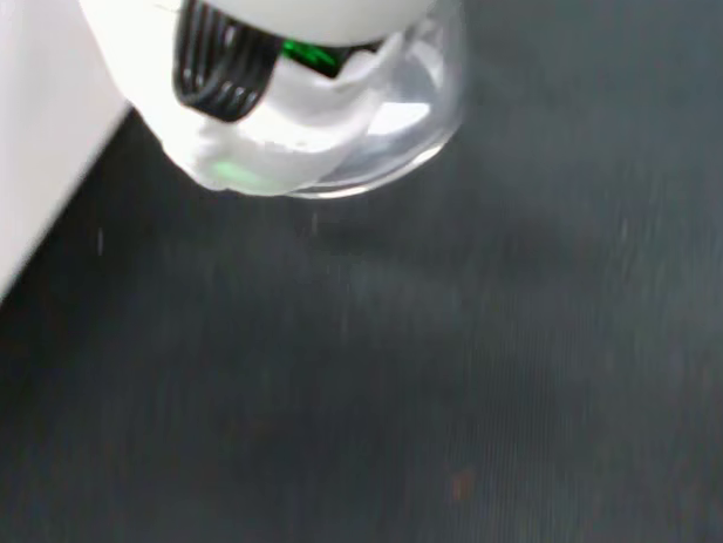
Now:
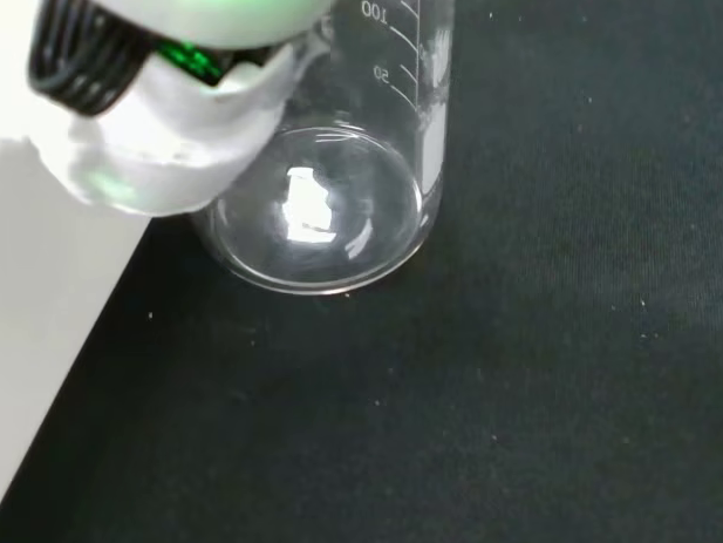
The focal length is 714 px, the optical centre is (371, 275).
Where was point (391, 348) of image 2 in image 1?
[361, 269]
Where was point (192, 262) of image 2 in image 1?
[147, 187]
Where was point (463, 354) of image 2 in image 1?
[437, 274]
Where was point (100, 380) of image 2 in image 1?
[40, 300]
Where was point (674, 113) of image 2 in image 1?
[652, 54]
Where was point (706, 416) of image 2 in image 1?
[697, 330]
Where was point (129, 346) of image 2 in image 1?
[74, 267]
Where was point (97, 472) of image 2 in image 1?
[31, 389]
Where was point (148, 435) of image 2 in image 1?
[90, 353]
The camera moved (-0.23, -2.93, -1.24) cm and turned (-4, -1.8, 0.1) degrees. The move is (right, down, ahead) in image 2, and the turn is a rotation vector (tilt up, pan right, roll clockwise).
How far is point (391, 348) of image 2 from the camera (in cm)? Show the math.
Same point in image 1: (361, 269)
Lens distortion: small
Without the rotation = (361, 269) rotated by (4, 1.8, -0.1) degrees = (383, 219)
Shift in y = 219 - 348 = -129 px
Pixels from centre = 219 - 275 = -56 px
Depth = (focal length * move down - pixels from centre * move ahead) / shift = (714 * (-2.93) - (-56) * (-1.24)) / (-129) = (-2092.02 - 69.44) / (-129) = -2161.46 / (-129) = 16.8 cm
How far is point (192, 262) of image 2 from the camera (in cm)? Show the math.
Same point in image 1: (147, 187)
Lens distortion: small
Without the rotation = (147, 187) rotated by (4, 1.8, -0.1) degrees = (169, 137)
Shift in y = 137 - 262 = -125 px
Pixels from centre = 137 - 275 = -138 px
Depth = (focal length * move down - pixels from centre * move ahead) / shift = (714 * (-2.93) - (-138) * (-1.24)) / (-125) = (-2092.02 - 171.12) / (-125) = -2263.14 / (-125) = 18.1 cm
